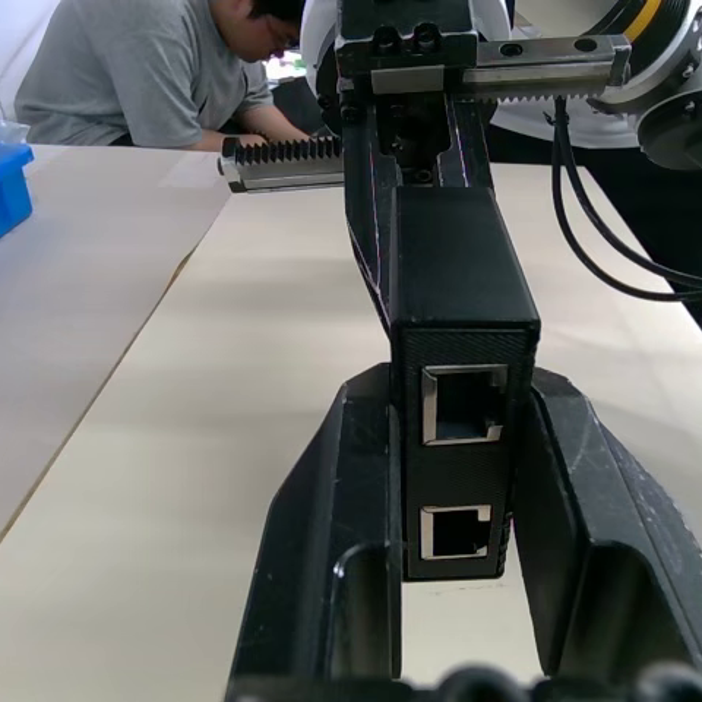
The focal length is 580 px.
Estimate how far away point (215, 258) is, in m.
0.477
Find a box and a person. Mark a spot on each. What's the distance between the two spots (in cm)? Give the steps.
Box: at (464, 294), depth: about 7.7 cm
Person: at (152, 75), depth: about 95.7 cm
Offset across the image: about 62.6 cm
Depth offset = 95.7 - 7.7 = 88.0 cm
Straight-line distance = sqrt(offset across the image^2 + depth offset^2) = sqrt(62.6^2 + 88.0^2) = 108.0 cm
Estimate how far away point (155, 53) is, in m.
0.944
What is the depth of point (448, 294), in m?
0.077
